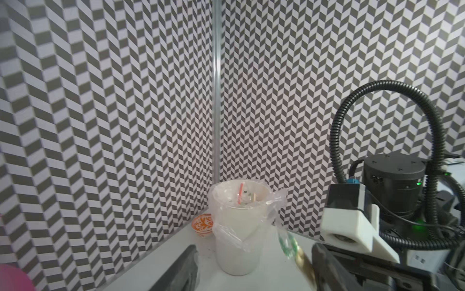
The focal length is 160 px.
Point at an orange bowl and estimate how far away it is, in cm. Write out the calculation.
Location: (202, 222)
Endpoints: (199, 215), (205, 236)
Span in the image = sqrt((205 - 199)**2 + (236 - 215)**2) = 22 px
Physical span ~ 9.4 cm
Distance from the camera = focal length * physical span / span in the image = 160 * 9.4 / 22 = 68.4 cm
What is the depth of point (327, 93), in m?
0.599
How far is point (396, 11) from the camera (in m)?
0.489
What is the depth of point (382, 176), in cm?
19.1
